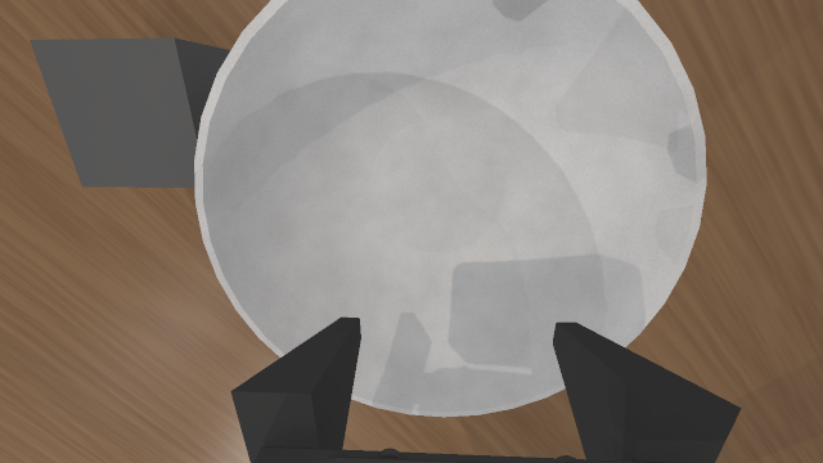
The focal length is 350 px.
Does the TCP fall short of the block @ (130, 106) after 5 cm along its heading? No.
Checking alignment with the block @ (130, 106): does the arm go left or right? Left.
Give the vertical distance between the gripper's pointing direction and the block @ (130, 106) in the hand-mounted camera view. Up: 7.1 cm.
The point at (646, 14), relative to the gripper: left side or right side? Right.
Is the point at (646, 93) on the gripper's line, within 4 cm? No.
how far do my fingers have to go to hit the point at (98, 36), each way Left: 17.2 cm, then up: 10.0 cm, then forward: 8.7 cm.
